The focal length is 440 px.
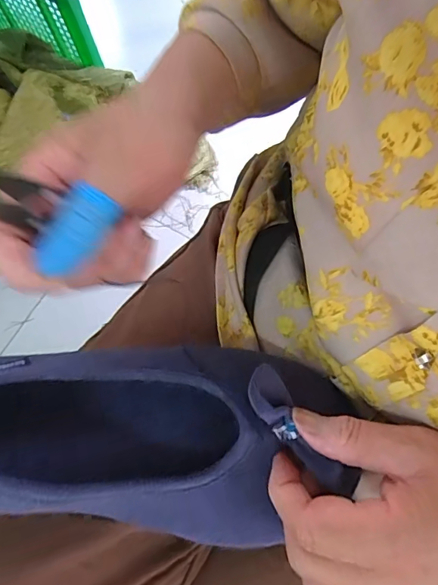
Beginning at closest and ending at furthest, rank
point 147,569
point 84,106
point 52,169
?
point 52,169, point 147,569, point 84,106

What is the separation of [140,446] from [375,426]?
128mm

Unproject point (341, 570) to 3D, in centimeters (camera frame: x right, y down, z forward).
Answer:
(5.6, 12.0, 21.1)

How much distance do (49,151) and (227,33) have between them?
14.1cm

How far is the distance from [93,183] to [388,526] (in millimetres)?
198

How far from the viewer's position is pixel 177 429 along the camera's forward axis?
27.0 centimetres

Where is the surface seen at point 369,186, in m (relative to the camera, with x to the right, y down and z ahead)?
(0.069, -0.050, 0.191)

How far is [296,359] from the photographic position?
0.985 ft

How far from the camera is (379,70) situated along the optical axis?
0.170 meters

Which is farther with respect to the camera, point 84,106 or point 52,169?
point 84,106

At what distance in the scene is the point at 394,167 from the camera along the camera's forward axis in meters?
0.180

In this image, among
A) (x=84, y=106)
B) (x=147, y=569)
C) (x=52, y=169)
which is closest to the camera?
(x=52, y=169)

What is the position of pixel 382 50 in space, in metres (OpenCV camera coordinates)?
(0.068, -0.102, 0.167)

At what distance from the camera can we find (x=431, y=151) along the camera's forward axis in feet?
0.558

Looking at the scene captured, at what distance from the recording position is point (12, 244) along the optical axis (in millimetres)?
195

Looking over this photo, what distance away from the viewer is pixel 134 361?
0.834 ft

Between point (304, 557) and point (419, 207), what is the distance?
0.169 metres

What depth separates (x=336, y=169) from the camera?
0.205 metres

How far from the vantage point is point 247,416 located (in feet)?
0.812

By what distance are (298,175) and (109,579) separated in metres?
0.251
